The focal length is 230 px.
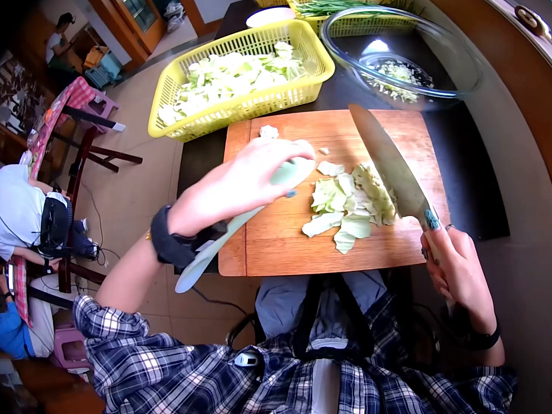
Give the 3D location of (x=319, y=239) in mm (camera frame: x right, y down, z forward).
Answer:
(58, 44, 302)

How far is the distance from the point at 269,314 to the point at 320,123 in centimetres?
46.6

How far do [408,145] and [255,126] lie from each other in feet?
0.842

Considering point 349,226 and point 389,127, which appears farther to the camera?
point 389,127

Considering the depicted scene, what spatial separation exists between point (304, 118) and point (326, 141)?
62 millimetres

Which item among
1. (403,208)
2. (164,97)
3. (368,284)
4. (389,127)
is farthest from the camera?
(368,284)

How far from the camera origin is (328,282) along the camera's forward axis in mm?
557

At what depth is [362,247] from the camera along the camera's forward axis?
0.939 ft

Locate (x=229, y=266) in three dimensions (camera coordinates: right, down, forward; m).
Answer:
(-0.068, 0.083, 0.318)

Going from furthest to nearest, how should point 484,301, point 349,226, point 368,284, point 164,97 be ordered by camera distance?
point 368,284
point 164,97
point 349,226
point 484,301

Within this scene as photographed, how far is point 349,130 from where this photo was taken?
1.144 feet

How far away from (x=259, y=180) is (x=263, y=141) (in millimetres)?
42

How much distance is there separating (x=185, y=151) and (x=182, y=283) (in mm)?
253

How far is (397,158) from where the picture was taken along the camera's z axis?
0.239 metres

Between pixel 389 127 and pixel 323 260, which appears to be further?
pixel 389 127

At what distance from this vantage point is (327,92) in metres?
0.420

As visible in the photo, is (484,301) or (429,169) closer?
(484,301)

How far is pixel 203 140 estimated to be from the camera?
433 millimetres

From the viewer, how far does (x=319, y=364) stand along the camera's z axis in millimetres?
321

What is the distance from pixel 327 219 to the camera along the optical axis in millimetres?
297

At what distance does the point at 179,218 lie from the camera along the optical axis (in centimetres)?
19.0

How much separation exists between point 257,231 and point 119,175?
1.727 meters

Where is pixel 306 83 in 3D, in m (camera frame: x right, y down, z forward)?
(0.041, -0.197, 0.326)
